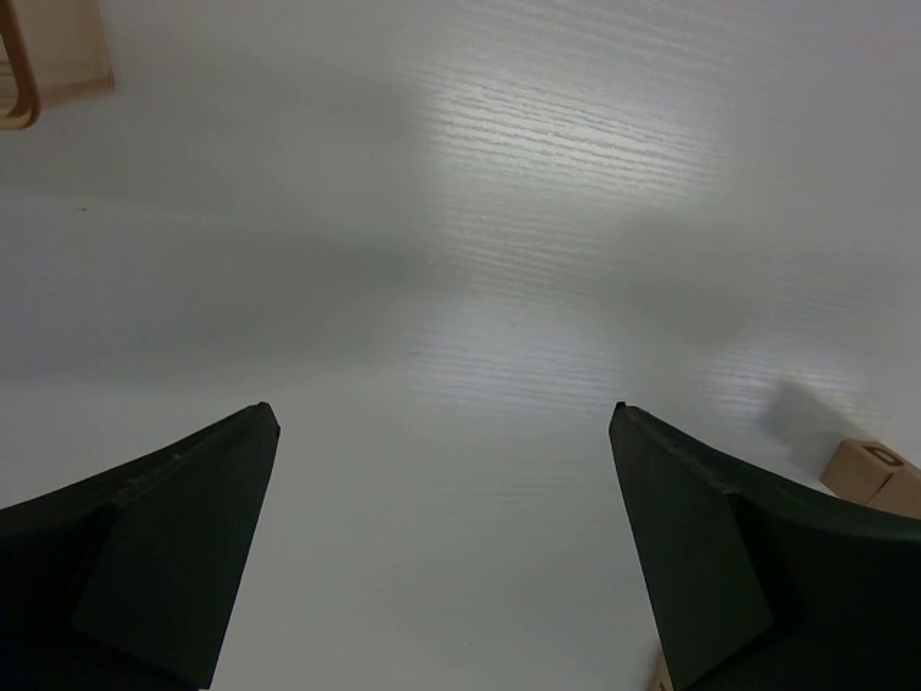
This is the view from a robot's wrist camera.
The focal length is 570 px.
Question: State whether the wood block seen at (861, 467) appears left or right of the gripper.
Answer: right

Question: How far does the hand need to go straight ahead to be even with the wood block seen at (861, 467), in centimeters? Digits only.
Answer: 6.2

